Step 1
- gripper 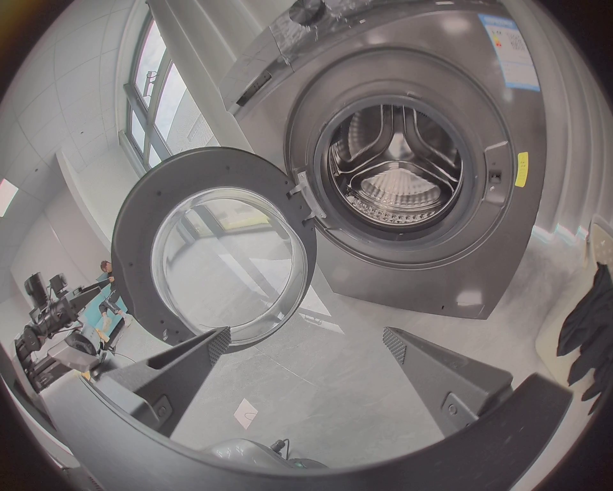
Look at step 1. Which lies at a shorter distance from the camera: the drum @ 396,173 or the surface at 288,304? the surface at 288,304
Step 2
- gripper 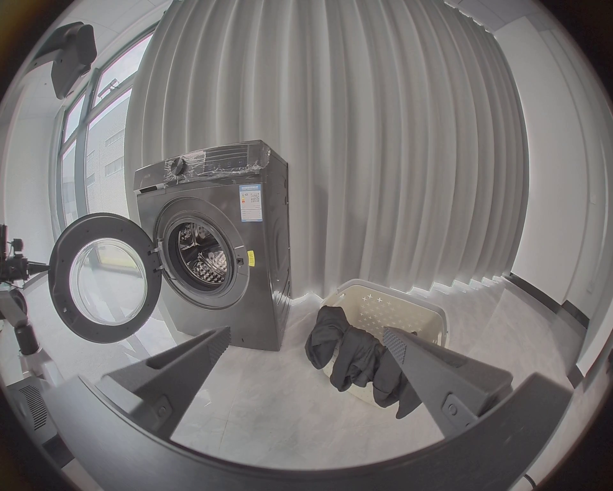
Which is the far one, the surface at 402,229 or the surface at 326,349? the surface at 402,229
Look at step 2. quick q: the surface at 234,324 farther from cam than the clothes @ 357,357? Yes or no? yes
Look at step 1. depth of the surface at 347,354 49.9 cm
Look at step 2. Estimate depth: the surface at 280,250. 68.4 cm
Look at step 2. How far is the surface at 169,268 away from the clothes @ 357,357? 74.9 cm
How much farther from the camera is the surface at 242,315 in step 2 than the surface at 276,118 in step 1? 31.7 cm
